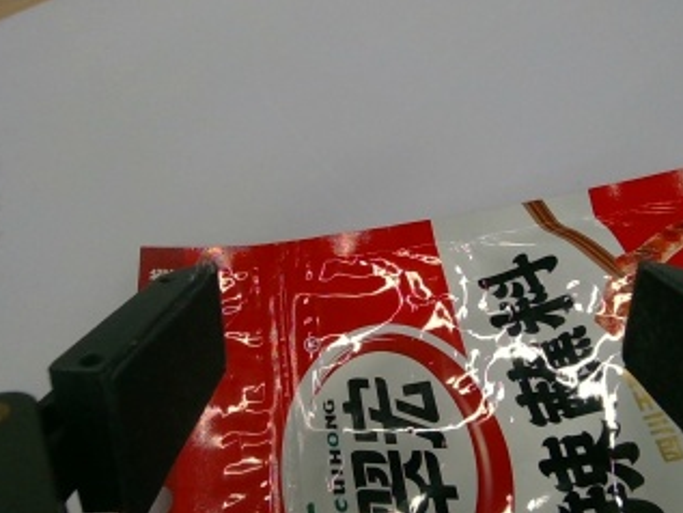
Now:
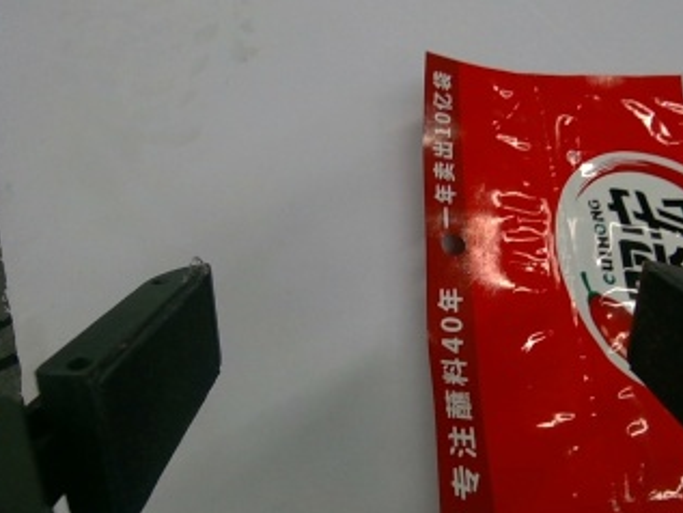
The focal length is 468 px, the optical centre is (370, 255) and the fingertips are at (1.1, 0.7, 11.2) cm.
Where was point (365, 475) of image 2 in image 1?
out of view
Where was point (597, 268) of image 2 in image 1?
[329, 493]
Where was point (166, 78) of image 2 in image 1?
out of view
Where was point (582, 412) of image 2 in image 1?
out of view
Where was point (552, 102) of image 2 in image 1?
[291, 276]
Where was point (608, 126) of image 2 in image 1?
[353, 295]
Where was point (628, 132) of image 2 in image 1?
[373, 300]
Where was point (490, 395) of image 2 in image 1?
out of view
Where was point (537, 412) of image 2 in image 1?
out of view
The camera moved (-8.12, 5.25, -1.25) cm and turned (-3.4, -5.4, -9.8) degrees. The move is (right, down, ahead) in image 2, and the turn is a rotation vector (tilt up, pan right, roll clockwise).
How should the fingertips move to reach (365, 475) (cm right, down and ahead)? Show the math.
In image 1: out of view, so can't triangulate
Depth by eye ≈ 12.7 cm
Right of the camera = (x - centre x) · depth / focal length = (365 - 370) · 12.7 / 468 = -0.1 cm
Down from the camera = (y - centre y) · depth / focal length = (475 - 255) · 12.7 / 468 = 6.0 cm
Offset = (right, down, depth) - fingertips = (-0.1, 6.0, 12.7) - (1.1, 0.7, 11.2) = (-1.2, 5.3, 1.5) cm
Would closing now pinch that exact spot? no
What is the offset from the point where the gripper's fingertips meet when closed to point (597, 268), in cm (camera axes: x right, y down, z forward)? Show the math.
In image 1: (329, 493)
Lens distortion: small
Without the rotation = (329, 493) rotated by (3.4, 5.4, 9.8) degrees = (337, 451)
Shift in x = 337 - 597 = -260 px
Pixels from centre = 337 - 370 = -33 px
Depth = (focal length · move right - pixels from centre · move ahead) / shift = (468 · (-8.12) - (-33) · (-1.25)) / (-260) = (-3800.16 - 41.25) / (-260) = -3841.41 / (-260) = 14.8 cm
Right of the camera = (x - centre x) · depth / focal length = (597 - 370) · 14.8 / 468 = 7.2 cm
Down from the camera = (y - centre y) · depth / focal length = (268 - 255) · 14.8 / 468 = 0.4 cm
Offset = (right, down, depth) - fingertips = (7.2, 0.4, 14.8) - (1.1, 0.7, 11.2) = (6.1, -0.3, 3.6) cm
Would closing now pinch that exact spot? no
